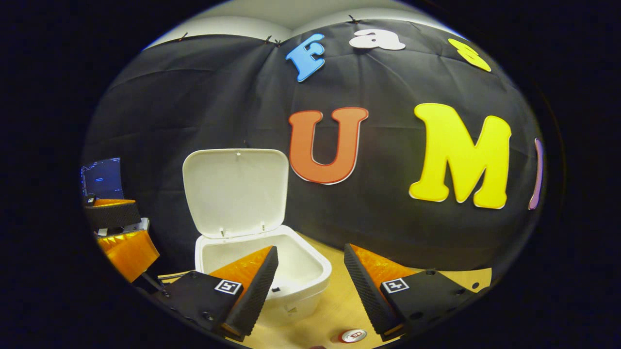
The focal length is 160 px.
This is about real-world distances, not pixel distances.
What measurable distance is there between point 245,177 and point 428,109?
0.499 meters

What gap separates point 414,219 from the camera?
15.34 inches

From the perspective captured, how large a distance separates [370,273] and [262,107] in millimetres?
598

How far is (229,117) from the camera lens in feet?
1.729

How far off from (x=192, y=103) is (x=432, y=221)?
4.055ft

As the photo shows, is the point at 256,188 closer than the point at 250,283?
No

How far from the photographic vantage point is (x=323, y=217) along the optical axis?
56.5cm

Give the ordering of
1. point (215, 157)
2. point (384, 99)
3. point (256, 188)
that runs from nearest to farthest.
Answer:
point (215, 157) < point (256, 188) < point (384, 99)

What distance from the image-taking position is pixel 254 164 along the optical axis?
0.265 meters

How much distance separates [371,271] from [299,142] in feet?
1.627

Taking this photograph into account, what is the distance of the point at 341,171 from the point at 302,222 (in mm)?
303

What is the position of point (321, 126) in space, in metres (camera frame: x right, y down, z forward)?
(0.032, -0.198, 0.482)

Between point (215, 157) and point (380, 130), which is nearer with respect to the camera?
point (215, 157)

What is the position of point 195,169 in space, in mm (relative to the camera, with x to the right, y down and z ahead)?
(-194, -17, 204)

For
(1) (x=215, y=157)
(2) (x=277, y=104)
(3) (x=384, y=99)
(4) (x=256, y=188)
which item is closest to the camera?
(1) (x=215, y=157)

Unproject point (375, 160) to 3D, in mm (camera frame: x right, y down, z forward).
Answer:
(188, -61, 425)

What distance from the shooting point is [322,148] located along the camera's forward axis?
19.59 inches

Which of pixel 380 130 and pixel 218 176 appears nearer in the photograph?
pixel 218 176

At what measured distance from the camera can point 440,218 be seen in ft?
1.086

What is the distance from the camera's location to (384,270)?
88mm

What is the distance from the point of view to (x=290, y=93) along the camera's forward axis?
468mm

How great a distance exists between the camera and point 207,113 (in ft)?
1.818

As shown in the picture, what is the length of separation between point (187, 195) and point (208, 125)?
21.13 inches
